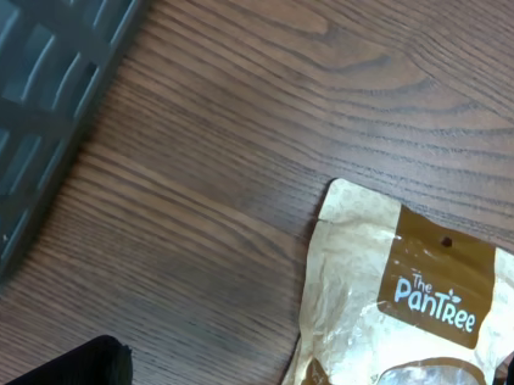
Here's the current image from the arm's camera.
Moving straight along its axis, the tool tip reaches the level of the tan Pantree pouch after 4.1 inches.
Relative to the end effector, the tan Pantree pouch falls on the right.
